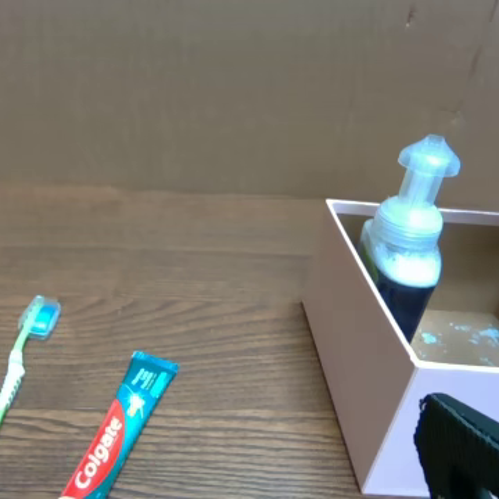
side offset from the gripper to the toothpaste tube at 151,372 ... Left: 3 cm.
the green toothbrush at 38,320 left/right from fingers ... Left: 13 cm.
the green toothbrush at 38,320 forward separation from the gripper tips along the gripper's axis ... 22 cm.
fingertips to the toothpaste tube at 151,372 along approach axis ... 17 cm.
